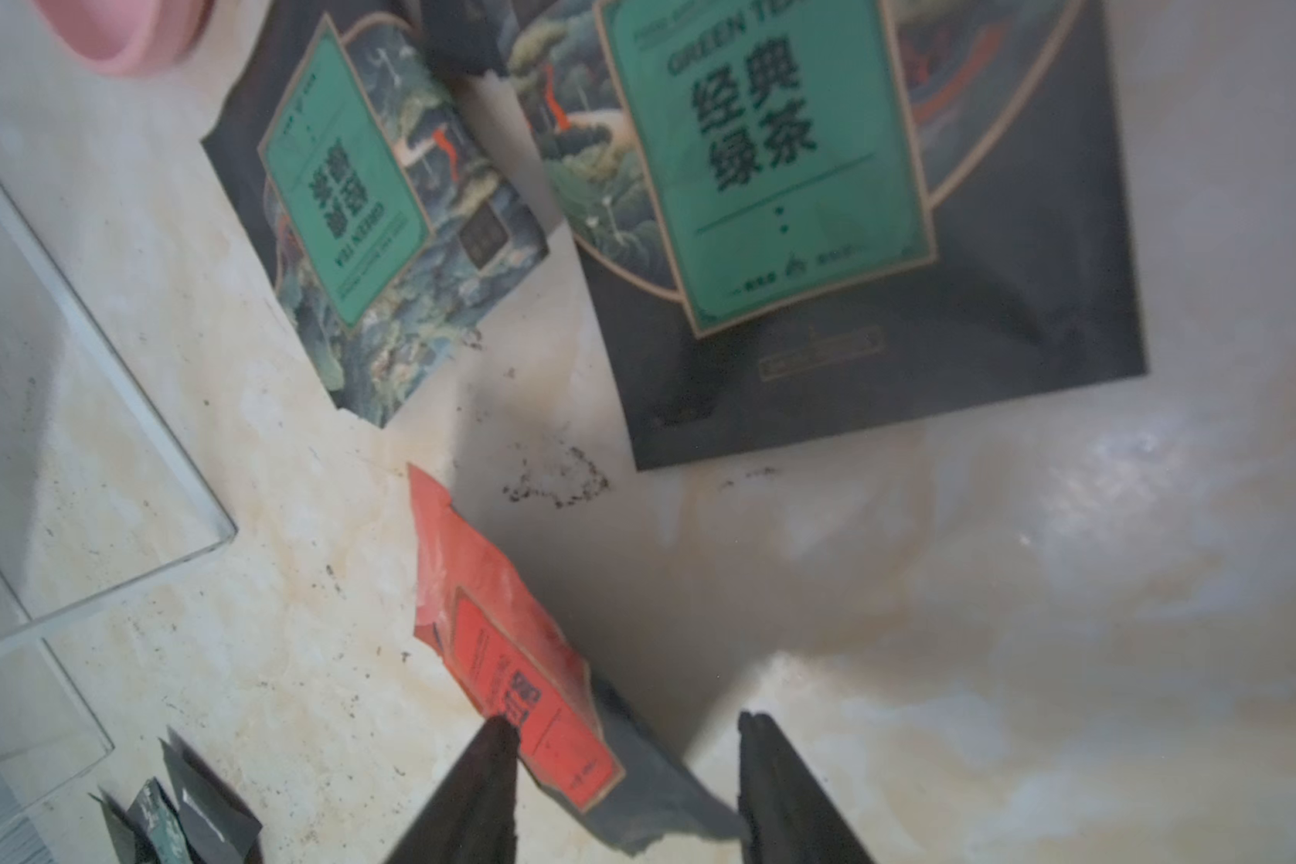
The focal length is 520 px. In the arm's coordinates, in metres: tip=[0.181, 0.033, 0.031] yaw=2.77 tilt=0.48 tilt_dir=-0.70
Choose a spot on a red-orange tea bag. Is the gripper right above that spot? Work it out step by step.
Red-orange tea bag: pixel (511, 642)
Where the gripper would land: (677, 652)
Gap right in the picture: about -0.026 m
Gap up in the picture: about 0.009 m
Picture right, in the arm's axes = (cos(yaw), sin(yaw)) = (cos(2.77), sin(2.77)) = (-0.932, 0.363)
Picture up, in the arm's axes = (-sin(yaw), cos(yaw)) = (-0.363, -0.932)
Move = gap right * picture right + gap up * picture up = -0.026 * (-0.932, 0.363) + 0.009 * (-0.363, -0.932) = (0.021, -0.018) m
Target = tip + move = (0.181, 0.033) + (0.021, -0.018) = (0.202, 0.015) m
Distance to move = sqrt(0.021^2 + (-0.018)^2) = 0.028 m
Lined up (within 0.02 m)? 0.028 >= 0.02, so no
